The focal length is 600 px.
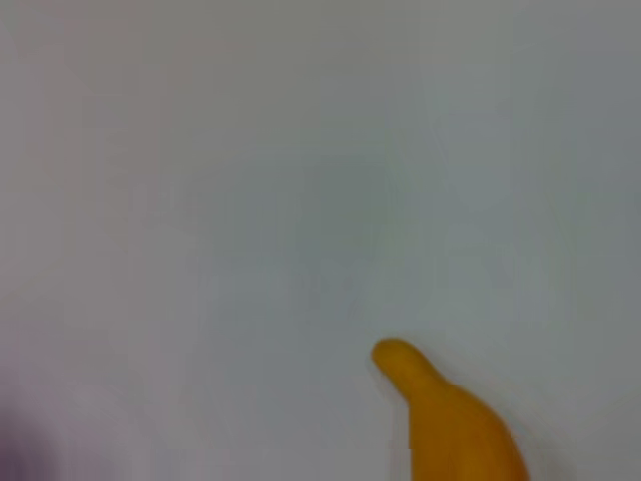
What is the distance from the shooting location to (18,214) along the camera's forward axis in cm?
35.5

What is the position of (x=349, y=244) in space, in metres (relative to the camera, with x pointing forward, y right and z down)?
(0.285, 0.010, 0.001)

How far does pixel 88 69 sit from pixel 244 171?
0.166m

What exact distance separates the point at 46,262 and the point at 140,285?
0.208 ft

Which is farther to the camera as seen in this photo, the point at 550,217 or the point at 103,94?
the point at 103,94

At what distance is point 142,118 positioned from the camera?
1.221 ft

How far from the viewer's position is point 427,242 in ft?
0.900

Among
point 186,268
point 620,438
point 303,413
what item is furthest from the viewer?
point 186,268

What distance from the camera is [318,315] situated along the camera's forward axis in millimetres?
270

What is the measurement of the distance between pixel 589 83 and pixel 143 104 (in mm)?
255

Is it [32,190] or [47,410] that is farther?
[32,190]

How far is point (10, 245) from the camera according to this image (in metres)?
0.343

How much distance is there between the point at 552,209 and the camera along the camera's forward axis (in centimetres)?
26.7

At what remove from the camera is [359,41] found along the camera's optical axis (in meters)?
0.355

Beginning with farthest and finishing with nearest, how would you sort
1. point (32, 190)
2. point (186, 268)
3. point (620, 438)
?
1. point (32, 190)
2. point (186, 268)
3. point (620, 438)

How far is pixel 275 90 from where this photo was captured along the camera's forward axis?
353 mm

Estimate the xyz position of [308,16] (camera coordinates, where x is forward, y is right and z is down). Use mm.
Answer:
(379, -11, -140)

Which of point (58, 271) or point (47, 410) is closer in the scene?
point (47, 410)

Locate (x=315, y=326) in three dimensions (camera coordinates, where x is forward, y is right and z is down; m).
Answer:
(0.267, -0.005, 0.037)

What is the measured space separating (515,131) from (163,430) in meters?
0.211

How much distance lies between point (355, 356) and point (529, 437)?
0.074 meters

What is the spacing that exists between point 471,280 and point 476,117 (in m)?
0.091

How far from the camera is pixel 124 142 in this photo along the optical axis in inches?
14.36
